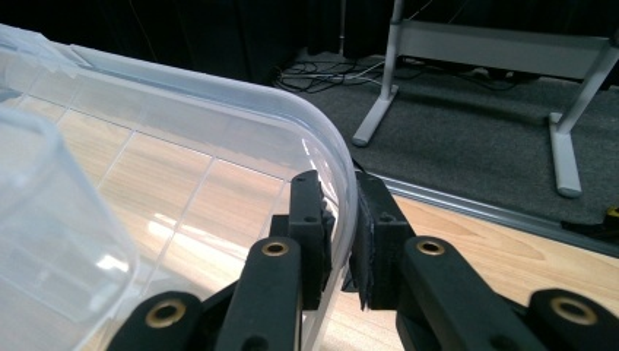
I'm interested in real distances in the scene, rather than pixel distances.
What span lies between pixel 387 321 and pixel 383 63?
5.943 feet

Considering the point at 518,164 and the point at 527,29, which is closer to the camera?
the point at 518,164

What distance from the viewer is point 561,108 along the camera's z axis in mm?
1478

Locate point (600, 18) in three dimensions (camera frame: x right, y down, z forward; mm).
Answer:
(1229, -664, 1328)

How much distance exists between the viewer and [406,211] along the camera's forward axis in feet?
0.947

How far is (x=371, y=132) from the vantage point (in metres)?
1.381

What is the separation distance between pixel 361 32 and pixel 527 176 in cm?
115.8

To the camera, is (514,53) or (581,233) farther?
(514,53)

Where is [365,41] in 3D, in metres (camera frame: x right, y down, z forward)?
(0.336, -0.787, 1.845)

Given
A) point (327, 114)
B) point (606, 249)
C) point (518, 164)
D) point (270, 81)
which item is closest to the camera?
point (606, 249)

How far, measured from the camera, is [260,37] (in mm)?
1548

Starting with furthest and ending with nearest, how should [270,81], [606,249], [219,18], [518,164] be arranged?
[270,81] → [219,18] → [518,164] → [606,249]

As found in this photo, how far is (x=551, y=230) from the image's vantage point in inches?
40.51

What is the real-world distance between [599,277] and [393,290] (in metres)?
0.259

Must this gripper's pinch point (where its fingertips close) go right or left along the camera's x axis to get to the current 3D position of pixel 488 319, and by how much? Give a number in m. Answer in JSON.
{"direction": "right", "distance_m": 0.021}

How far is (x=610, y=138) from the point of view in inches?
51.93

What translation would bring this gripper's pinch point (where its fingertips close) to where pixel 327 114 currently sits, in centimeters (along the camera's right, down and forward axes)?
(8.6, -30.9, 143.5)

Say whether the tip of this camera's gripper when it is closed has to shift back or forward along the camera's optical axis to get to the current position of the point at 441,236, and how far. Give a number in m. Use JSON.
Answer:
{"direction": "forward", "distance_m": 0.157}

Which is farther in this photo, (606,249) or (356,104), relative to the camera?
(356,104)

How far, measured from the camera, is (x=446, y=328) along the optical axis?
53 millimetres

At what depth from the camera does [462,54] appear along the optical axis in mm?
1335

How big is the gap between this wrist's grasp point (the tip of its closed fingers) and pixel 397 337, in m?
0.152

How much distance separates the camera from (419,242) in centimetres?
7.2

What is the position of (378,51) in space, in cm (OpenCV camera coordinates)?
(41.9, -73.8, 187.4)

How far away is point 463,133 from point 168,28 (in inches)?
52.79

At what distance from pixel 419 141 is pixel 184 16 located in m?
1.137

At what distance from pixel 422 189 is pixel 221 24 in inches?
43.02
